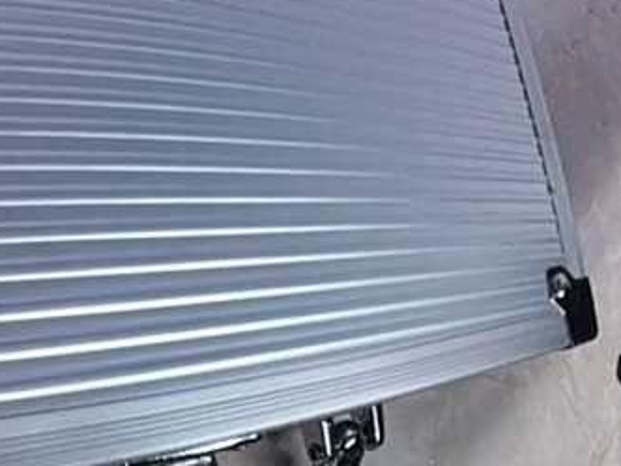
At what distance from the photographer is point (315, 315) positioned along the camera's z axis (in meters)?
0.11

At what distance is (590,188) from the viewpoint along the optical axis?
292 mm

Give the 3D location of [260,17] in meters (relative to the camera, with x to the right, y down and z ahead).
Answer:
(-0.009, -0.039, 0.116)

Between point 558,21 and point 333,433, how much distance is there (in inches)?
10.43

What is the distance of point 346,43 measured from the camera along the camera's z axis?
0.13 metres

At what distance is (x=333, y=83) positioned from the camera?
0.12 meters

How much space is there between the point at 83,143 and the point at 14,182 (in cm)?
1.2

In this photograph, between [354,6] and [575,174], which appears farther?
[575,174]

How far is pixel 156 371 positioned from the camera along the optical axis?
0.09 metres

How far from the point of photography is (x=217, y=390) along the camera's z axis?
94mm

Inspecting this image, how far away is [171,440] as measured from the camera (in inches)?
3.46

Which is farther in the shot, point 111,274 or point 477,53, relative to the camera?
point 477,53

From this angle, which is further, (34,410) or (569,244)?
(569,244)

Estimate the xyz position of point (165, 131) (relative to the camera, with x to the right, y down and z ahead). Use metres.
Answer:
(-0.022, -0.016, 0.100)

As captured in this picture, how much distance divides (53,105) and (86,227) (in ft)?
0.06

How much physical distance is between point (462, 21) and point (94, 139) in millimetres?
98

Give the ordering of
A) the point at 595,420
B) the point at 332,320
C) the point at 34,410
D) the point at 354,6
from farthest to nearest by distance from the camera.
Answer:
the point at 595,420 → the point at 354,6 → the point at 332,320 → the point at 34,410

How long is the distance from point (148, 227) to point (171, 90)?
0.90 inches

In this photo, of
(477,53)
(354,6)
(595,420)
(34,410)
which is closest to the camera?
(34,410)

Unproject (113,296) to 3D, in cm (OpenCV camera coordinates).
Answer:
(-2.7, 0.9, 8.9)

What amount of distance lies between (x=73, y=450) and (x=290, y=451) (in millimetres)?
95

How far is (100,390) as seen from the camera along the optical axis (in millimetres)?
84

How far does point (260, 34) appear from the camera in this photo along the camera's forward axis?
0.12 m
